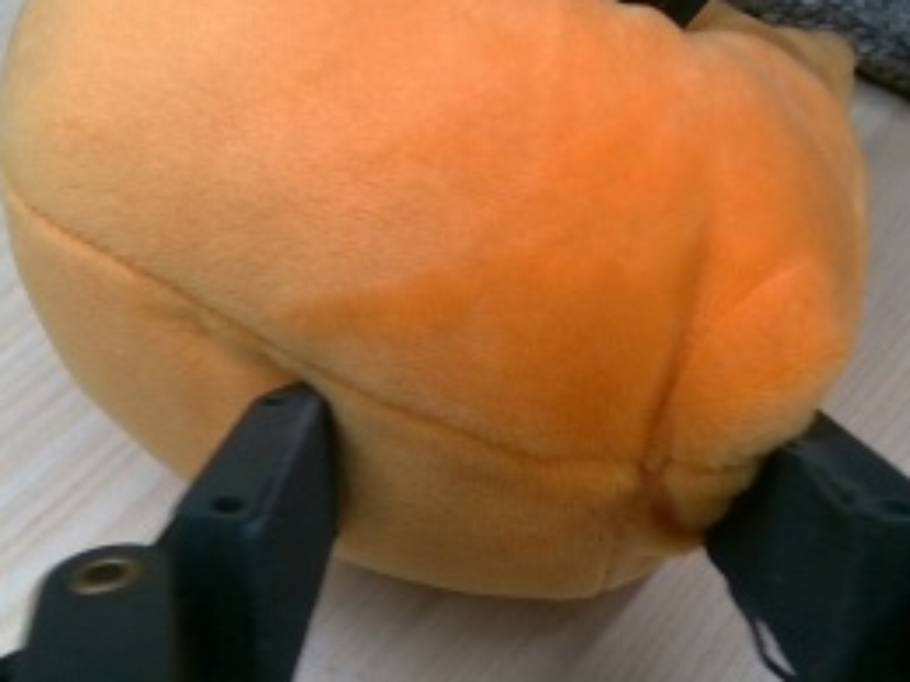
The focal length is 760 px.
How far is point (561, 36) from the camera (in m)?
0.08
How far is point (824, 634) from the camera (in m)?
0.07
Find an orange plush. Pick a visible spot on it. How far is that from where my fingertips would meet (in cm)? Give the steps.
Where the fingertips would meet: at (527, 445), depth ≈ 11.2 cm
Orange plush: at (470, 201), depth ≈ 9.0 cm
Ahead = object depth − fingertip depth = 9.0 − 11.2 = -2.2 cm
Right of the fingertips ≈ -0.9 cm
Down from the fingertips ≈ -3.0 cm
Total distance = √(ahead² + right² + down²) = √((-2.2)² + (-0.9)² + (-3.0)²) = 3.8 cm
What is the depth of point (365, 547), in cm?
10.2
